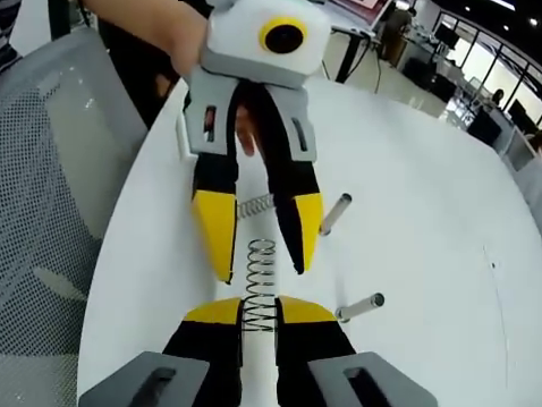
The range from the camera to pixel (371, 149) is 38 centimeters.
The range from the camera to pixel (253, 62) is 13 centimeters.
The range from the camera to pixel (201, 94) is 13 centimeters.
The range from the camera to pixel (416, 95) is 324 centimeters.
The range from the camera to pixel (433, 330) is 20 centimeters.
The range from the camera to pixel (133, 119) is 27 centimeters.
